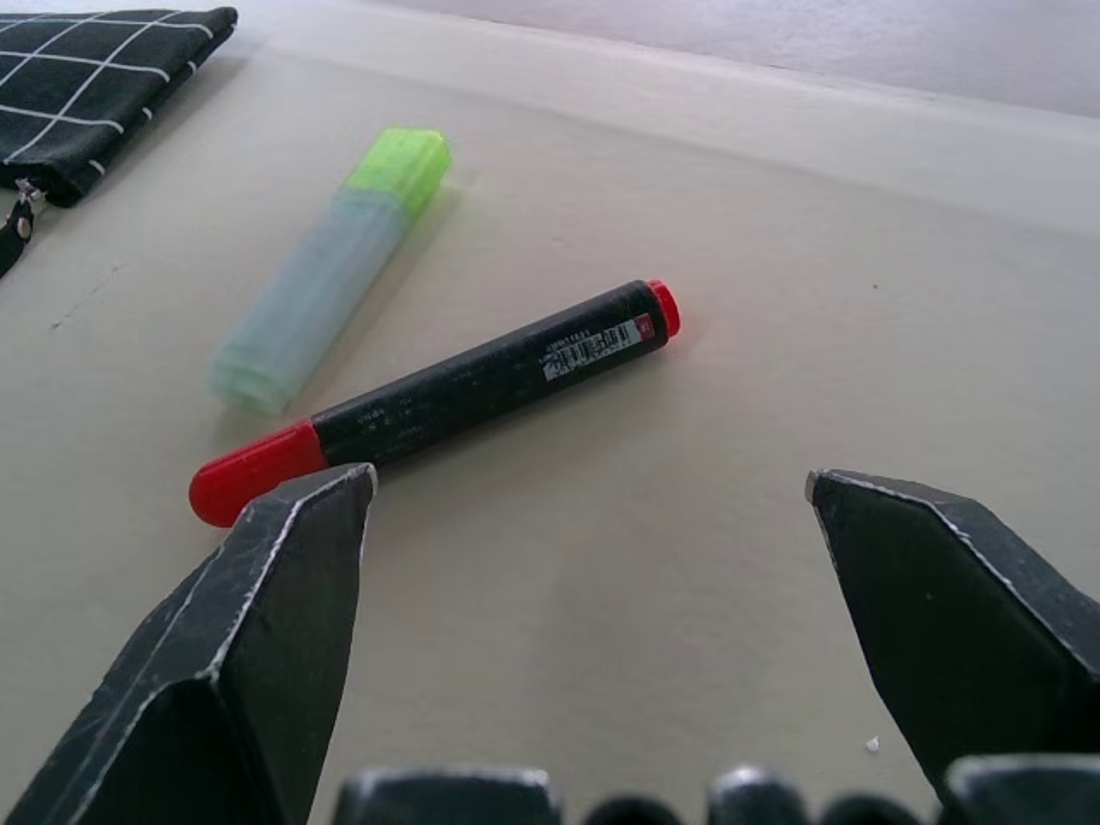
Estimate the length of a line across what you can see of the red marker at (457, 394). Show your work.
Real span ≈ 12.1 cm
Opposite edges: (193, 506), (677, 303)
Apparent span = √((677 - 193)² + (506 - 303)²) = 525 px
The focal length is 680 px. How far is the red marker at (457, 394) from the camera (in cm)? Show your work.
Distance from the camera = focal length × real span / apparent span = 680 × 12.1 / 525 = 15.7 cm
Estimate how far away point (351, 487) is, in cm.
8.9
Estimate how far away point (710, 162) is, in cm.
19.7
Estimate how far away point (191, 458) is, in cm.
16.5
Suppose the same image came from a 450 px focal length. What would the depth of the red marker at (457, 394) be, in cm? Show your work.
Distance from the camera = focal length × real span / apparent span = 450 × 12.1 / 525 = 10.4 cm
